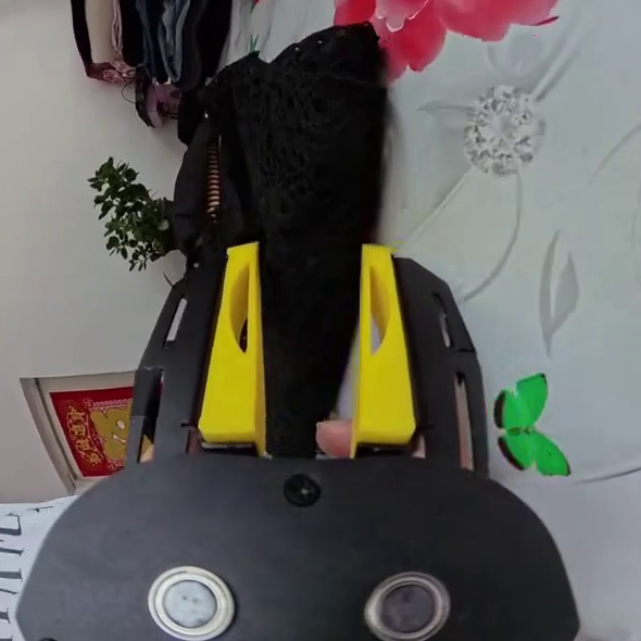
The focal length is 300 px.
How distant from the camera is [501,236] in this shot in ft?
0.34

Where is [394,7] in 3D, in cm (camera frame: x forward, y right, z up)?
(10.7, 4.9, 16.9)

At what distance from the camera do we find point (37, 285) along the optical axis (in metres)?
1.35

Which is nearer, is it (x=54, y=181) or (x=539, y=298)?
(x=539, y=298)

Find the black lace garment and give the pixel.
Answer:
(306,156)

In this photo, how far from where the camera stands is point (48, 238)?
1.30m

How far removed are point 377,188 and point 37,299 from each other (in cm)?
215.3

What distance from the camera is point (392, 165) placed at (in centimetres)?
15.0

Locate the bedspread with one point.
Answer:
[638, 211]

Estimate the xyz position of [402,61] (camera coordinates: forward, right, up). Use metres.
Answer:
(0.120, 0.049, 0.133)

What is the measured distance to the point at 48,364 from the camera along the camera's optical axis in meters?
1.52

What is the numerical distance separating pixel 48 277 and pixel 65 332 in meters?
0.37

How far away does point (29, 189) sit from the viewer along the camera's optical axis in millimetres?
1140

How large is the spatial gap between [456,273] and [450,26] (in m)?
0.12

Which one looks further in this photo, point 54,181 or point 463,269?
point 54,181

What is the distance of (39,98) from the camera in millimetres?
941

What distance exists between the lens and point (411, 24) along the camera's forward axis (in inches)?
4.13

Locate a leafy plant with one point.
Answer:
(133, 217)

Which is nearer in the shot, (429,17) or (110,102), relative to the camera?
(429,17)

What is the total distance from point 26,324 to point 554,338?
2.32m
